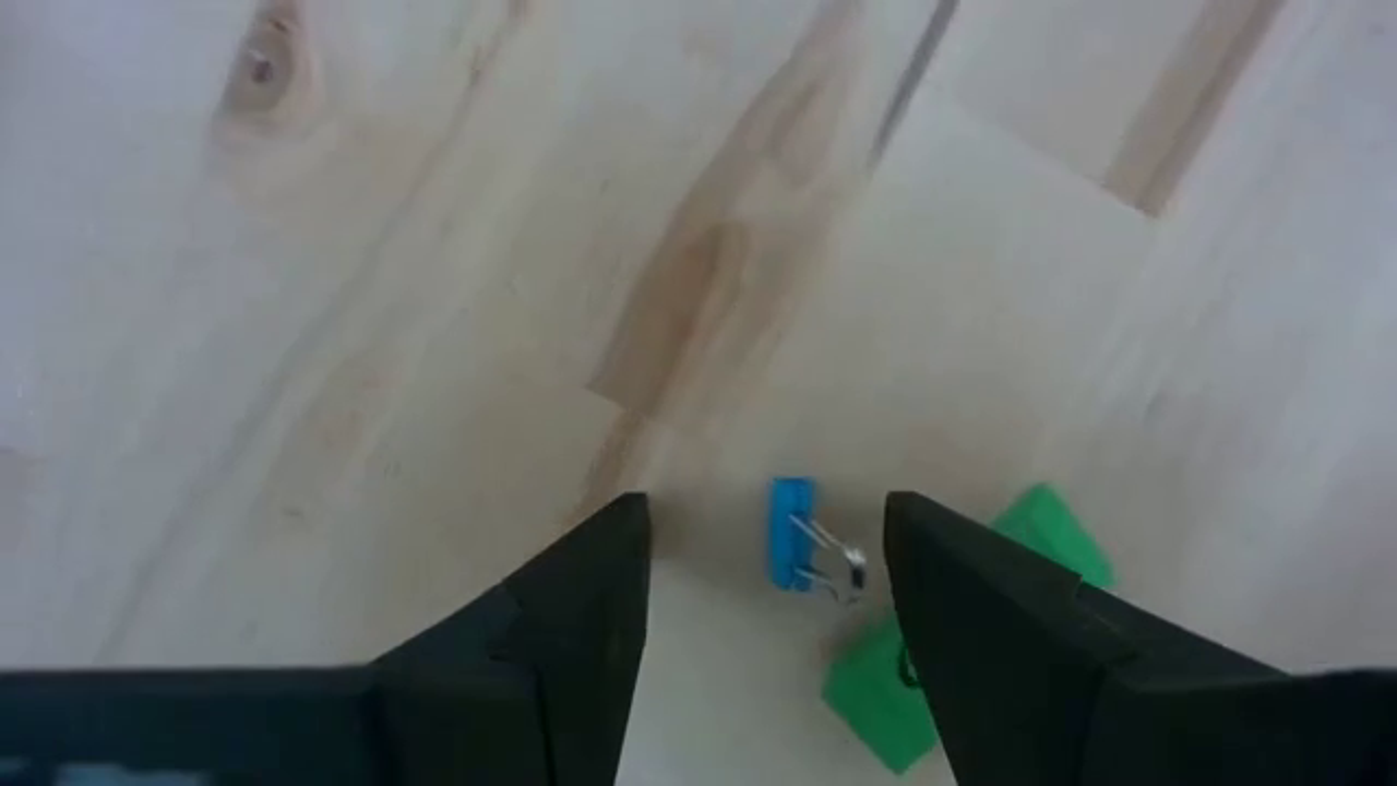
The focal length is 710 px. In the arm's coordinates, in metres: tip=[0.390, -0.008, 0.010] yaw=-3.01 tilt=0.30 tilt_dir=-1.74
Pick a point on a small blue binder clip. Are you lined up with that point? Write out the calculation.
Small blue binder clip: pixel (791, 536)
Going straight down, the gripper lands at: (770, 520)
Gap right in the picture: about 0.003 m
Gap up in the picture: about -0.001 m
Picture right, in the arm's axes = (cos(yaw), sin(yaw)) = (cos(-3.01), sin(-3.01)) = (-0.991, -0.131)
Picture up, in the arm's axes = (-sin(yaw), cos(yaw)) = (0.131, -0.991)
Move = gap right * picture right + gap up * picture up = 0.003 * (-0.991, -0.131) + (-0.001) * (0.131, -0.991) = (-0.003, 0.001) m
Goal = tip + move = (0.390, -0.008) + (-0.003, 0.001) = (0.387, -0.007) m
Distance to move = sqrt((-0.003)^2 + 0.001^2) = 0.003 m
Lined up (within 0.02 m)? 0.003 < 0.02, so yes
